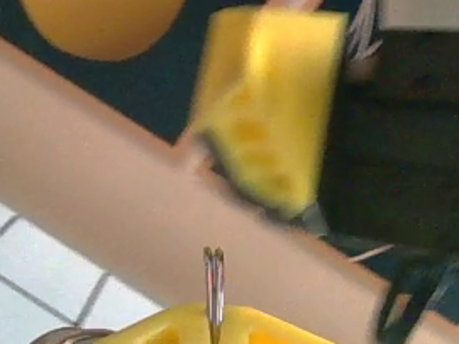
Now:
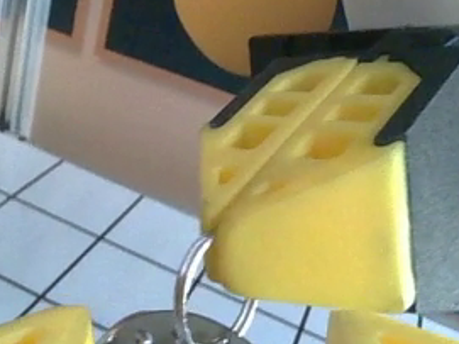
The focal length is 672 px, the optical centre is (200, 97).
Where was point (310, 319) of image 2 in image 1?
[88, 318]
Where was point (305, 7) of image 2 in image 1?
out of view
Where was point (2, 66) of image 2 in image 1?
out of view
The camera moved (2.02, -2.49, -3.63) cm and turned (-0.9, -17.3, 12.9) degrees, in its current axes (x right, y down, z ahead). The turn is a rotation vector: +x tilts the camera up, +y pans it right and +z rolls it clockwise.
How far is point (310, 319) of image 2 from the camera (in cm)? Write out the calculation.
Same point in image 1: (88, 318)
Lens distortion: small
Corrected for the turn = (88, 318) rotated by (0.9, 17.3, -12.9) degrees = (342, 304)
Parallax in x = 342 - 310 = 32 px
Pixels from centre = 342 - 200 = 142 px
Depth = (focal length * move right - pixels from centre * move ahead) / parallax = (672 * 2.02 - 142 * (-3.63)) / 32 = (1357.44 - (-515.46)) / 32 = 1872.9 / 32 = 58.5 cm
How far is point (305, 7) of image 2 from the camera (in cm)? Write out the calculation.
Same point in image 1: out of view, so can't triangulate
Estimated depth ≈ 68.4 cm
